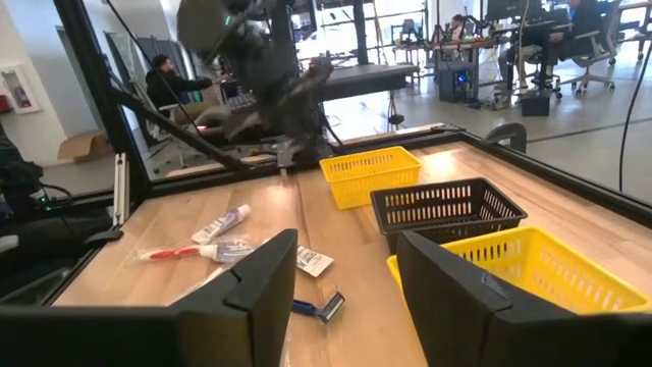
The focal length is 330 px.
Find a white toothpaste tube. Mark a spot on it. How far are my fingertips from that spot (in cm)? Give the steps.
Where the fingertips would meet: pixel (355, 242), depth ~ 10.9 cm
White toothpaste tube: pixel (234, 217), depth ~ 53.7 cm
Forward = object depth - fingertip depth = 53.7 - 10.9 = 42.8 cm
Right of the fingertips ~ -15.4 cm
Down from the fingertips ~ 3.3 cm
Total distance = sqrt(forward**2 + right**2 + down**2) = sqrt(42.8**2 + (-15.4)**2 + 3.3**2) = 45.6 cm
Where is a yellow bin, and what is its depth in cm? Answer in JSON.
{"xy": [522, 254], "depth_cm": 32.2}
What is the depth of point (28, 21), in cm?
343.7
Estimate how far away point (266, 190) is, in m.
0.668
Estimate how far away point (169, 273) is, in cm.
44.0
